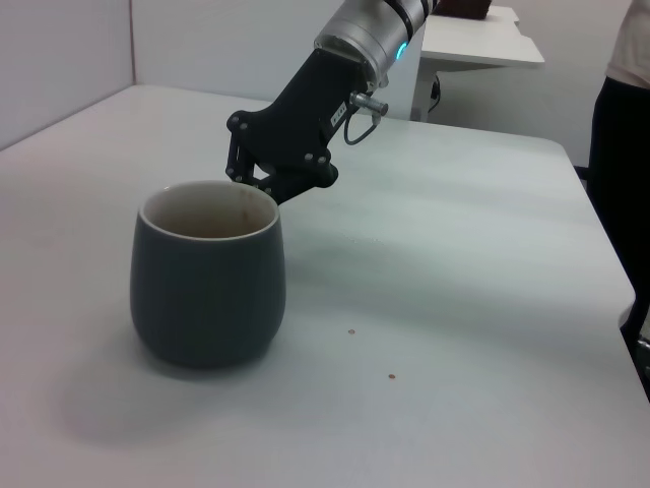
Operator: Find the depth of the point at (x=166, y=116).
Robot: Approx. 0.757 m.
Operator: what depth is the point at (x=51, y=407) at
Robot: Approx. 0.320 m.
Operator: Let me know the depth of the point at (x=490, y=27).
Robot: Approx. 1.816 m.
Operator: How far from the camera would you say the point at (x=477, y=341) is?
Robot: Approx. 0.401 m.
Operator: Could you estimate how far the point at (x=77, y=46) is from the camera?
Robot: Approx. 0.706 m.
